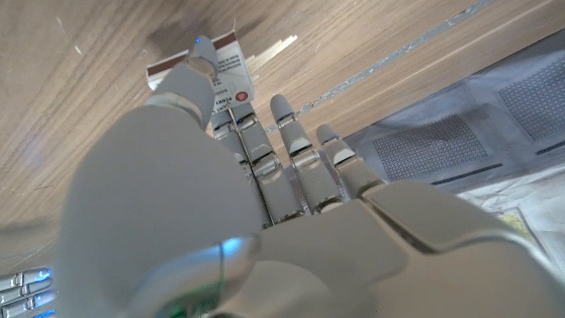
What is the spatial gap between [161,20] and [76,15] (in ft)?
0.135

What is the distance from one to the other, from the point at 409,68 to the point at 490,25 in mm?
96

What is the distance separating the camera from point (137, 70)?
15.3cm

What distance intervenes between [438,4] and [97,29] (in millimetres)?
281

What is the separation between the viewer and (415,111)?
524mm

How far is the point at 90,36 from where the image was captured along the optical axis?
12.0cm

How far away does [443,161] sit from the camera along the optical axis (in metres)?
0.468

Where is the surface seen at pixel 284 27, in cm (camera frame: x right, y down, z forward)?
(0.1, -9.2, 17.5)

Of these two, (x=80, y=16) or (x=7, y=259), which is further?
(x=7, y=259)

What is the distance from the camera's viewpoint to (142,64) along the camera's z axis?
15.0 cm

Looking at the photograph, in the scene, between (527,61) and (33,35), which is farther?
(527,61)

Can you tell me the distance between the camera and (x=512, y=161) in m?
0.438

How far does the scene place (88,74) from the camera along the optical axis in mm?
139

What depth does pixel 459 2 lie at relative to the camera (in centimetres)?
24.2

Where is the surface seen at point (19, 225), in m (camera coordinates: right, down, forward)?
(-0.397, 0.092, 0.300)

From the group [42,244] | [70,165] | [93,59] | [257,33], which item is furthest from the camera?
[42,244]

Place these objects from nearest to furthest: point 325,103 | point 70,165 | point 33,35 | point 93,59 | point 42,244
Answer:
point 33,35 < point 93,59 < point 70,165 < point 325,103 < point 42,244

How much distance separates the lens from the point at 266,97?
0.255 m

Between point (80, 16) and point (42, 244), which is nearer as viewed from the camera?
point (80, 16)

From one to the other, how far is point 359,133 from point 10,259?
81.5 centimetres

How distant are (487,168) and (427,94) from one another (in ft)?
0.538

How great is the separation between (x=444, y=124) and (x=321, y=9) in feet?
1.445

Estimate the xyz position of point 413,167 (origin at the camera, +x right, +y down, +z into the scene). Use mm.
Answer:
(260, 17, 478)
